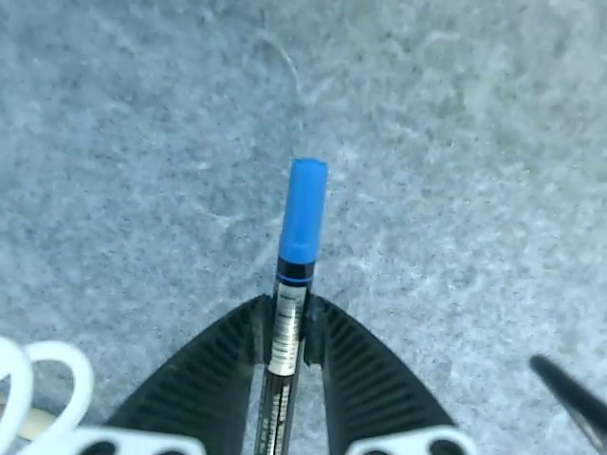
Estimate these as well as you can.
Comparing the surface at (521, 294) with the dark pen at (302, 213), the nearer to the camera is the dark pen at (302, 213).
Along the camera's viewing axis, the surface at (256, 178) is 5.9 in out.
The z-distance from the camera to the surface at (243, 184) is 5.9 in.
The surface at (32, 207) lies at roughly 6.2 in from the camera.
